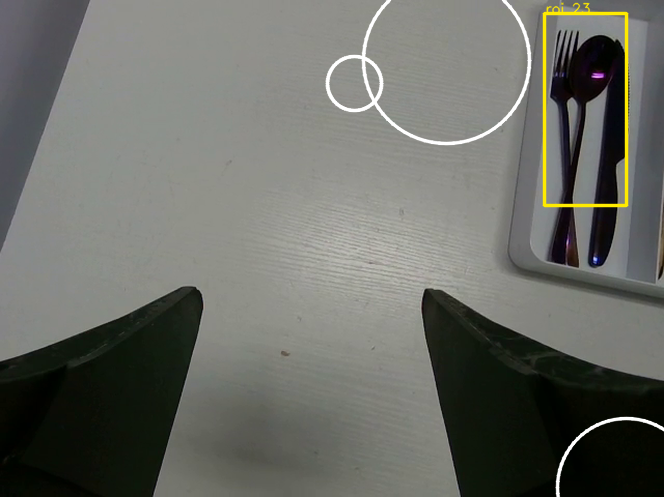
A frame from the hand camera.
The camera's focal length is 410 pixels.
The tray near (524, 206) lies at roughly 334 millimeters from the camera.
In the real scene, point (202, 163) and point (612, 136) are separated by 362 millimeters, point to point.
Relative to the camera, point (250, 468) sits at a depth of 313 millimeters.
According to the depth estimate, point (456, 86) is 370 millimeters from the camera.
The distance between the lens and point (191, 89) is 366 millimeters.
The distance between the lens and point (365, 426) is 319 millimeters.
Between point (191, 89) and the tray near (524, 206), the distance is 307 millimeters.
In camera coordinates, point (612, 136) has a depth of 357 millimeters.
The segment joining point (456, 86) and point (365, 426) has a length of 307 millimeters.
